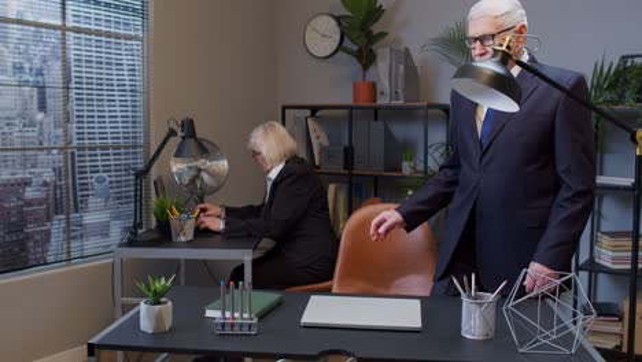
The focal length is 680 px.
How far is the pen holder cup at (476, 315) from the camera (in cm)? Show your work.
Endpoints: (479, 292), (479, 340)
Real span ≈ 11.4 cm
Span in the image = 340 - 292 = 48 px
Distance from the camera = focal length · real span / span in the image = 680 · 11.4 / 48 = 161.5 cm
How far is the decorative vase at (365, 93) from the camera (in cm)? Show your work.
Endpoints: (364, 79), (364, 104)
Real span ≈ 15.5 cm
Span in the image = 104 - 79 = 25 px
Distance from the camera = focal length · real span / span in the image = 680 · 15.5 / 25 = 421.6 cm
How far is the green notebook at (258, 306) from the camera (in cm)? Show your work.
Endpoints: (207, 304), (279, 303)
Real span ≈ 19.2 cm
Span in the image = √((279 - 207)² + (304 - 303)²) = 72 px
Distance from the camera = focal length · real span / span in the image = 680 · 19.2 / 72 = 181.3 cm
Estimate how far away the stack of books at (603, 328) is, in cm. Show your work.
Endpoints: (605, 301), (605, 349)
Real span ≈ 24.5 cm
Span in the image = 349 - 301 = 48 px
Distance from the camera = focal length · real span / span in the image = 680 · 24.5 / 48 = 347.1 cm
